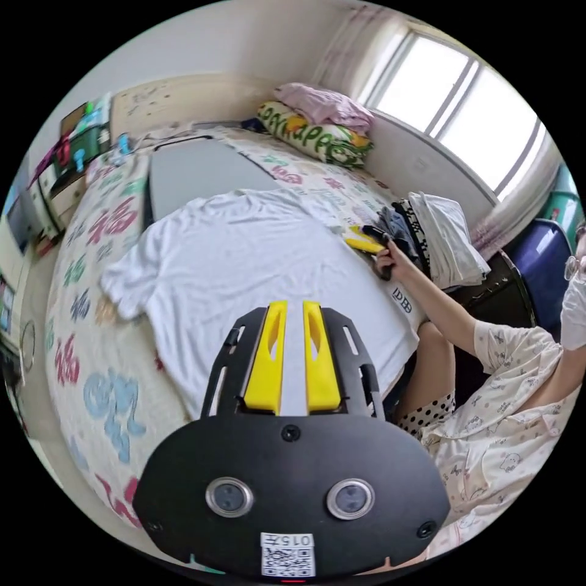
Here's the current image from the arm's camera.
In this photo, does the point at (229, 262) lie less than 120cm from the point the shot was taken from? Yes
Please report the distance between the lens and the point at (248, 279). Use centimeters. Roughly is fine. 56cm
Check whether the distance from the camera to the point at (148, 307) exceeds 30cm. Yes
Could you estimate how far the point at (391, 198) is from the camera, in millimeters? 1610mm
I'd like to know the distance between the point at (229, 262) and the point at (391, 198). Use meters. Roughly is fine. 1.99m
